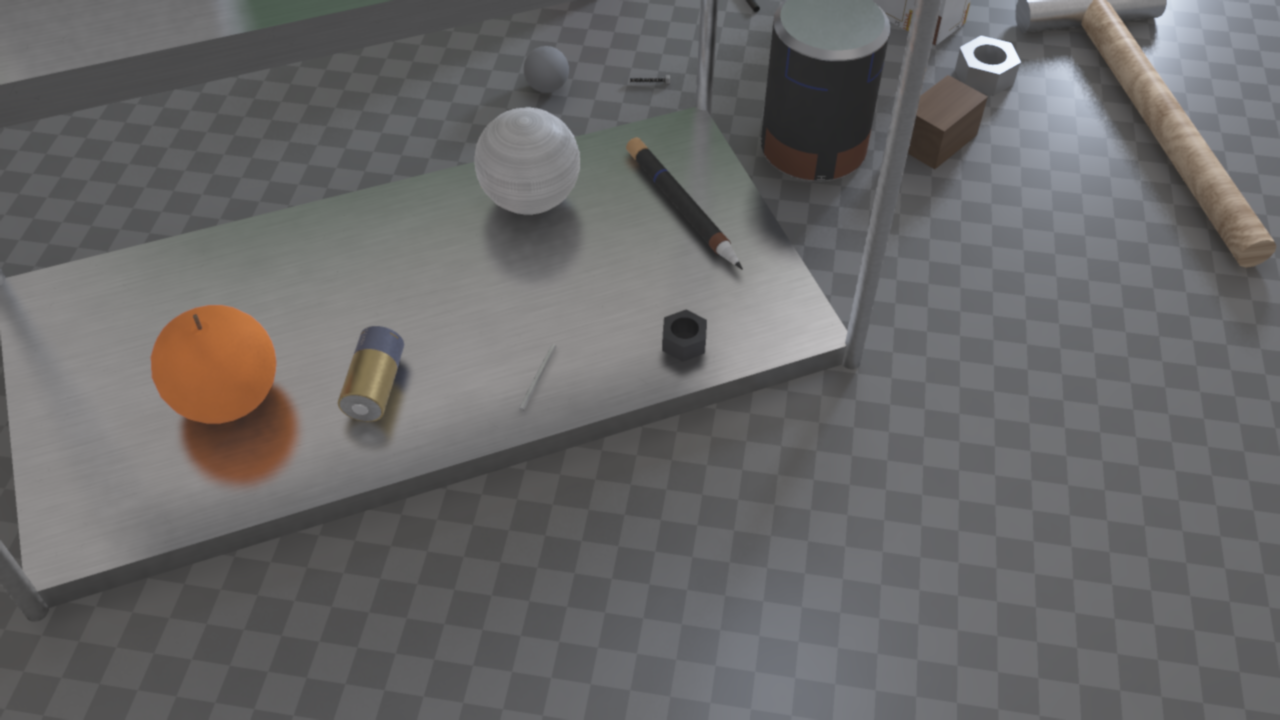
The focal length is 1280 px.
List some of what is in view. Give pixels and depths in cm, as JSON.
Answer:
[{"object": "ball", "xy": [546, 69], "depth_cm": 91.0}]

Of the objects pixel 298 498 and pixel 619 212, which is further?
pixel 619 212

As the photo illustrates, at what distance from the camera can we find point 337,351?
0.757 m

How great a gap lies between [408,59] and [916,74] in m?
0.476

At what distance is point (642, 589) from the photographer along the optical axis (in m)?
0.679

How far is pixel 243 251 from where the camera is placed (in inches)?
31.81

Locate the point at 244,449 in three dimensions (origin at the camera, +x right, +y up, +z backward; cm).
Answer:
(-22.0, -5.0, -71.3)

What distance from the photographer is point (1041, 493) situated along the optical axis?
719 mm

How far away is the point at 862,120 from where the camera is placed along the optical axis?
2.763 ft

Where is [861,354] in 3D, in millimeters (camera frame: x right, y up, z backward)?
(132, 3, -766)

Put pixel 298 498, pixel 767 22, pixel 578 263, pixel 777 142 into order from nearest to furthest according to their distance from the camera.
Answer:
pixel 298 498
pixel 578 263
pixel 777 142
pixel 767 22

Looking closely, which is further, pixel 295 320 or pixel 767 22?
pixel 767 22

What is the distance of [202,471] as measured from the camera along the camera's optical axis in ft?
2.307

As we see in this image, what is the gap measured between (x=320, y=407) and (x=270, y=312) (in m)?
0.083

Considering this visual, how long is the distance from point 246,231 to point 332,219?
0.054 m

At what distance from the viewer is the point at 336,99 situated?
0.929 m

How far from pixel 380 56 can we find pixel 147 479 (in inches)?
15.69

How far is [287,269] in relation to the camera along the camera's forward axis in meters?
0.799
